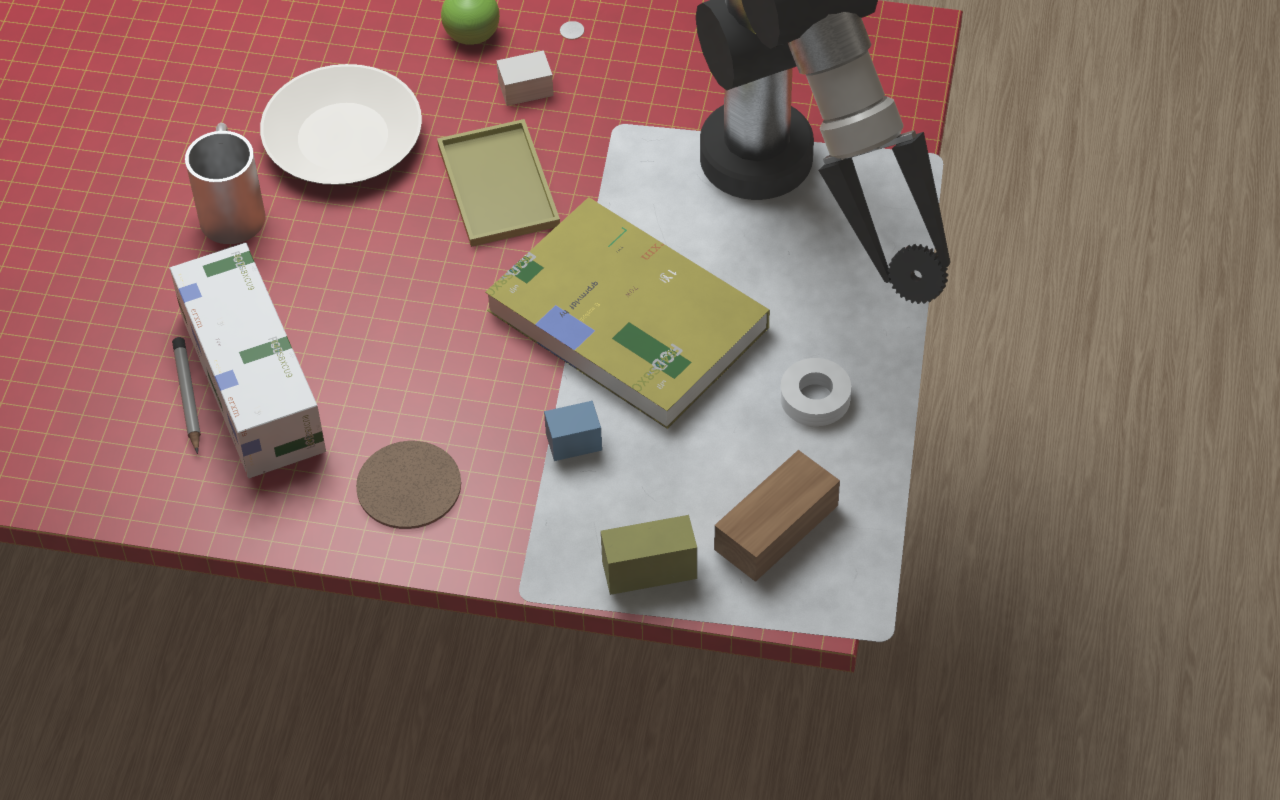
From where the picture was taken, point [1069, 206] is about 3.67 meters away.
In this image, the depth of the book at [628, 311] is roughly 2.58 meters.
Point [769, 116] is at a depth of 2.64 meters.
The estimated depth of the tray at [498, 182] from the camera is 2.72 meters.
